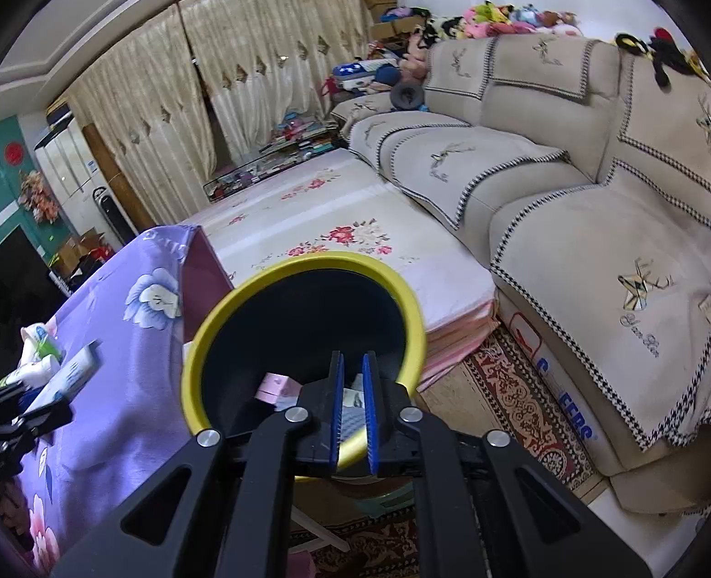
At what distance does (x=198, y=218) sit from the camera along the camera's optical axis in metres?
2.06

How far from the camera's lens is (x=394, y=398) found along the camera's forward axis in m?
0.10

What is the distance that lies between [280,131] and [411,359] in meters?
2.69

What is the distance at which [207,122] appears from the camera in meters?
1.99

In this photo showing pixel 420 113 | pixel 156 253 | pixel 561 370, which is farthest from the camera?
pixel 420 113

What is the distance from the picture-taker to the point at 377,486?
0.39 m

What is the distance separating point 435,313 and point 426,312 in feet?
0.08

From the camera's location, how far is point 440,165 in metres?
0.86

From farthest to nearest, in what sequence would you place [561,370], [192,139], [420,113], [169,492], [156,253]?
[192,139] → [420,113] → [561,370] → [156,253] → [169,492]

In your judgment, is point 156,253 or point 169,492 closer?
point 169,492

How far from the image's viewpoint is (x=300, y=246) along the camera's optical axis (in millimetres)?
1210

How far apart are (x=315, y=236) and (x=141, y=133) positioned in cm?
225.8

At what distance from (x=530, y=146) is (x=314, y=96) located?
2.12 m

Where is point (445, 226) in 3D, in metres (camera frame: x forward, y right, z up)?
(0.996, 0.337, 0.233)

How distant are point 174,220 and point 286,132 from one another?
144.1cm

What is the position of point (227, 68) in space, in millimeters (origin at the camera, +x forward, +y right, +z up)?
(1740, -1140, 1988)

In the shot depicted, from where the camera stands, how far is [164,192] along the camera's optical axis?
7.189 feet

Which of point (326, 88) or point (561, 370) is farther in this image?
point (326, 88)

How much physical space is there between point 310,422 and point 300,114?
2783mm

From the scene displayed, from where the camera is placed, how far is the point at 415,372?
17.5cm

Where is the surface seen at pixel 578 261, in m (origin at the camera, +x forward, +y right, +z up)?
(0.437, 0.455, 0.058)

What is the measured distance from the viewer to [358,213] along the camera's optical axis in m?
1.27
